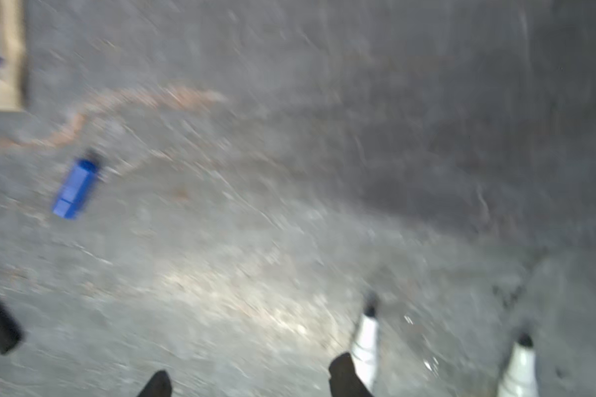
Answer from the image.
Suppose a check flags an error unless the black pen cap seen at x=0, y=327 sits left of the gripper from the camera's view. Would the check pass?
yes
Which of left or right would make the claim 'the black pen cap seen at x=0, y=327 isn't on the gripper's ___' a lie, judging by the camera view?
left
